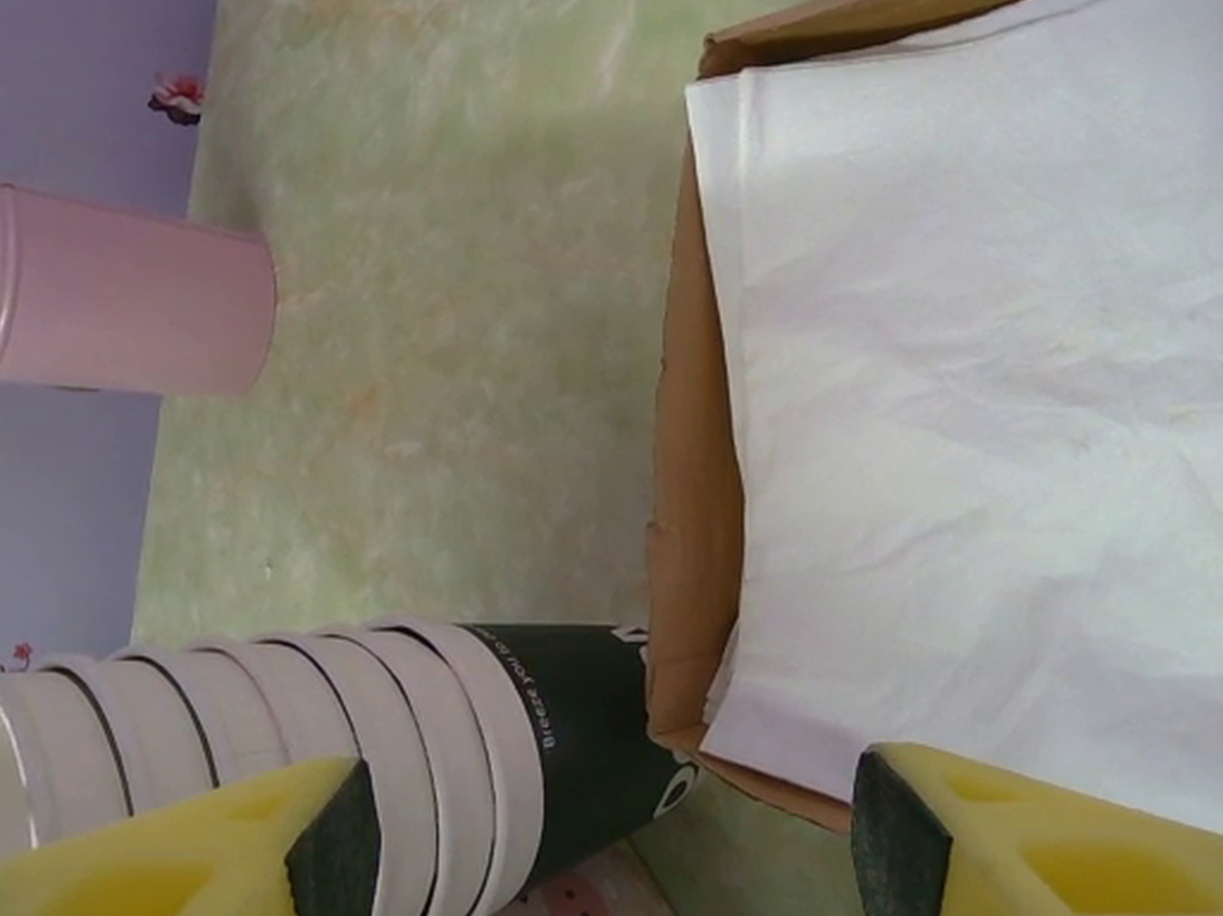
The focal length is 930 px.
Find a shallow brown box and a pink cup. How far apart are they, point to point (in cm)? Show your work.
Shallow brown box: at (699, 497), depth ~ 27.2 cm
Pink cup: at (79, 294), depth ~ 46.8 cm
Difference across the image ~ 30.6 cm
Depth difference = 46.8 - 27.2 = 19.6 cm
Total distance = sqrt(difference across the image**2 + depth difference**2) = sqrt(30.6**2 + 19.6**2) = 36.3 cm
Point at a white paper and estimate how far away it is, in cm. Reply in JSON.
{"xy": [1045, 261], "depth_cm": 21.9}
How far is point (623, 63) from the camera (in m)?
0.362
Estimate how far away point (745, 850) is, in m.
0.303
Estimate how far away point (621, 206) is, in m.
0.358
